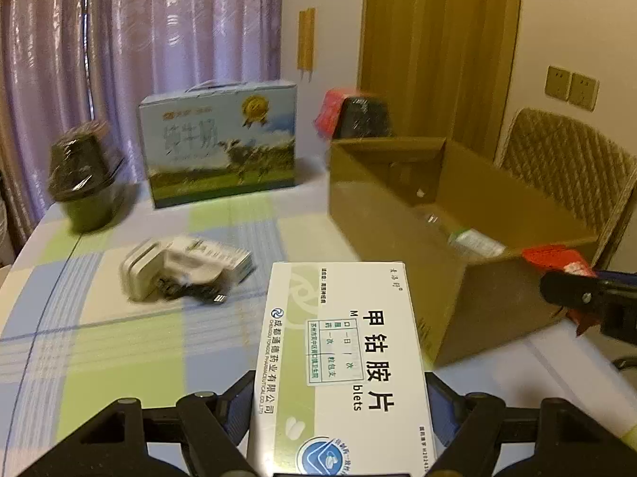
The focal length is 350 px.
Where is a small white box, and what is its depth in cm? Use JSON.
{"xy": [339, 394], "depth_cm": 13.1}
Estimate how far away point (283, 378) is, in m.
0.14
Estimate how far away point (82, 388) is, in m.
0.28
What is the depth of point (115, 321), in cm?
36.3
